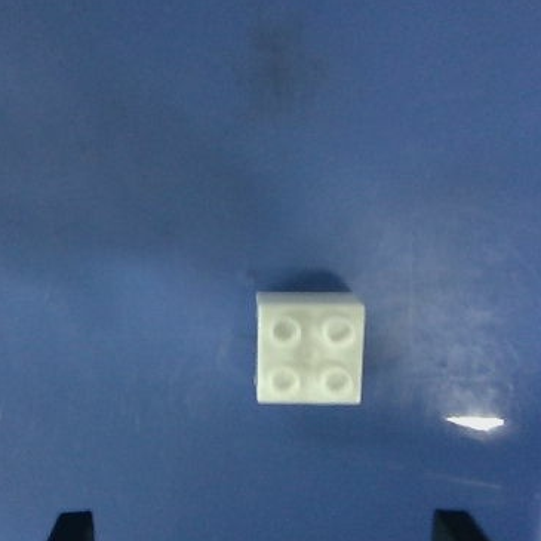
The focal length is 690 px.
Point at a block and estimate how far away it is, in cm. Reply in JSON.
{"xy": [310, 334], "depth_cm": 23.4}
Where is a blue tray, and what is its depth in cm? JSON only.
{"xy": [67, 140], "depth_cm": 23.7}
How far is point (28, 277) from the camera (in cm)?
24.6
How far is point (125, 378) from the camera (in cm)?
25.5
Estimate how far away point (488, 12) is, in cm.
22.7
